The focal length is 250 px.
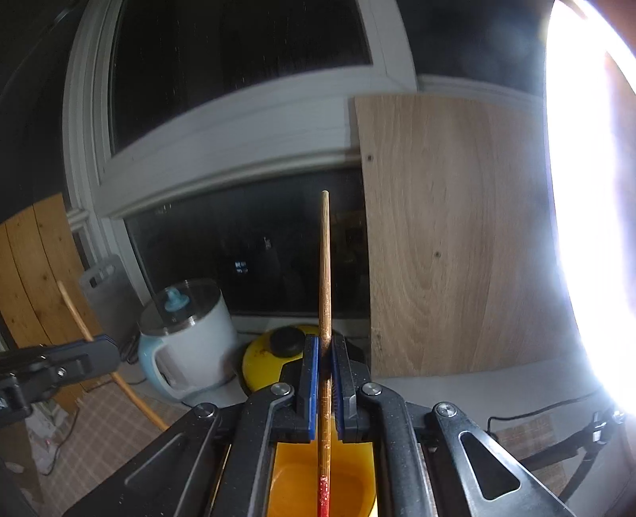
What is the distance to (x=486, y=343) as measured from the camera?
309 millimetres

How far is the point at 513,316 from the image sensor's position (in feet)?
0.932

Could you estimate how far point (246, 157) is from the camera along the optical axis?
310 mm

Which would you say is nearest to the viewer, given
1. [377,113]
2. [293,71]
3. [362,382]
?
[362,382]

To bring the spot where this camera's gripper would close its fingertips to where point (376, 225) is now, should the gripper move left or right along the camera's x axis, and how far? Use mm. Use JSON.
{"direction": "right", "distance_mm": 67}

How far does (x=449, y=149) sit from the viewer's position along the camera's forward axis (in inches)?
9.15

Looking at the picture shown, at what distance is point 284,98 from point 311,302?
0.371 metres

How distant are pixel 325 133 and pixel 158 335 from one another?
0.370 metres

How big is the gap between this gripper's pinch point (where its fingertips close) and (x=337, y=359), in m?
0.027

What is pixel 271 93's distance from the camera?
0.263 metres

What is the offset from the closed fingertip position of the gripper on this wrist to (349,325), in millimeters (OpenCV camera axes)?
(56, 60, 344)

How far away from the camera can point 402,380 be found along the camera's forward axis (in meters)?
0.356

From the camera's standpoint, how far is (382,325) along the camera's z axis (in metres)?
0.334

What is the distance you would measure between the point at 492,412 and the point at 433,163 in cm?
35.8

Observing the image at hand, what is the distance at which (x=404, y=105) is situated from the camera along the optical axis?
0.225 metres

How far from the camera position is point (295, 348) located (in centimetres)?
29.9

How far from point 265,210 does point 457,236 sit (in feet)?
1.017

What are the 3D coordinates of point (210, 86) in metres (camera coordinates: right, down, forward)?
(-0.183, -0.315, 0.284)

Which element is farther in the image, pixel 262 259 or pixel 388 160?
pixel 262 259

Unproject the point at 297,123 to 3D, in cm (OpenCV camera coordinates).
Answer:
(-3.0, -20.2, 27.8)

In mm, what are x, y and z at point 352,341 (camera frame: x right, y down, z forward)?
(61, 123, 451)

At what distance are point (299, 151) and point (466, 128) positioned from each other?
0.219 m

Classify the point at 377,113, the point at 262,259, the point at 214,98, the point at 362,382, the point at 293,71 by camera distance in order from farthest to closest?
1. the point at 262,259
2. the point at 214,98
3. the point at 293,71
4. the point at 377,113
5. the point at 362,382

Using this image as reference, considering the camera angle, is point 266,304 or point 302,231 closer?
point 302,231

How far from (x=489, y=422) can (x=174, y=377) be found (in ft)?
1.616

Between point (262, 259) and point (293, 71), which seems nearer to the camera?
point (293, 71)

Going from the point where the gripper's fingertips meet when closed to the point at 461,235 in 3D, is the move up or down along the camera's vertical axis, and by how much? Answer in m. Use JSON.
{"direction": "up", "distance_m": 0.087}
